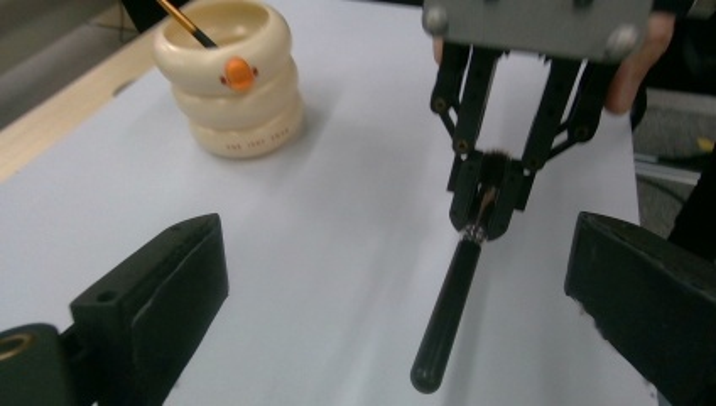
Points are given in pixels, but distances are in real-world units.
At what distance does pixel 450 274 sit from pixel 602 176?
0.21 meters

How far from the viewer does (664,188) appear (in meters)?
1.12

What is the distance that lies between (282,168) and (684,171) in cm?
136.0

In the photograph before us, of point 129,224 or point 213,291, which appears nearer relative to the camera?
point 213,291

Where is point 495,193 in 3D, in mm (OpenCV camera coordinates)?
(69, -5, 185)

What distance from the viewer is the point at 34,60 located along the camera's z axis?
145.7cm

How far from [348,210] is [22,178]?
0.933ft

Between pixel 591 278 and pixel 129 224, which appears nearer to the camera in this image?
pixel 591 278

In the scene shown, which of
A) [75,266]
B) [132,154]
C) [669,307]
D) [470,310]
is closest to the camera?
[669,307]

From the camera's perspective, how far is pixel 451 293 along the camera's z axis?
0.16m

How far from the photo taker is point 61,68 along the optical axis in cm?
154.0

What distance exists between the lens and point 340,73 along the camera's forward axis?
1.304ft

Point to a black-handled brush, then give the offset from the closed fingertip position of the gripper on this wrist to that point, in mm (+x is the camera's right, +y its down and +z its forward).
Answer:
(448, 315), offset (28, 39, 39)

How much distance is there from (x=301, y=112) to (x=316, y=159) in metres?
0.05

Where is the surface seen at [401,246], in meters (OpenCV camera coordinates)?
(0.030, 0.030, 0.262)

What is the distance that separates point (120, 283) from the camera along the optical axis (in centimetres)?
6.2

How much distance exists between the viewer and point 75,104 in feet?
1.35

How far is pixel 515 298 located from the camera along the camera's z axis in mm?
235
